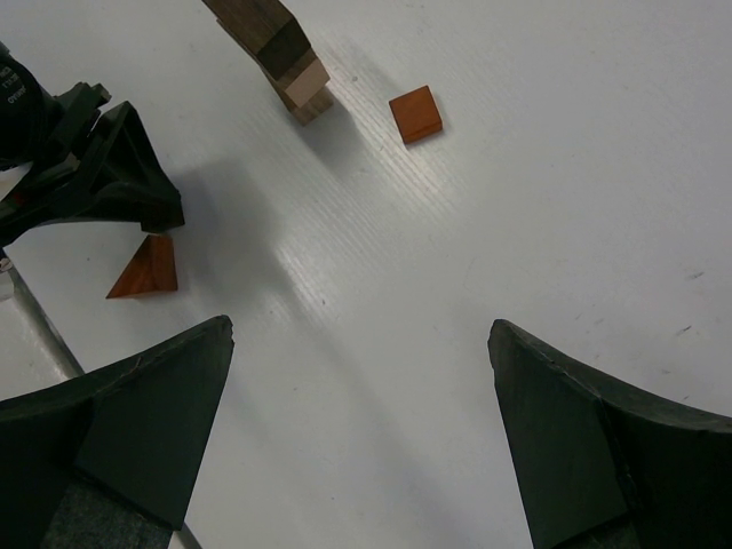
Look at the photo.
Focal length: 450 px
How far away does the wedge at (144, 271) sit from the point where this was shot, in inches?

12.9 in

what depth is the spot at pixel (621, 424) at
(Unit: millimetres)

68 mm

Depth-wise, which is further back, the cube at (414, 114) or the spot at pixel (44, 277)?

the spot at pixel (44, 277)

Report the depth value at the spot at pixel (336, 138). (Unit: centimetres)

33.7 cm

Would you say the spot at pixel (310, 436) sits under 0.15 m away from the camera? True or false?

false

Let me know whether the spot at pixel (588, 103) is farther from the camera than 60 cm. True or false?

false

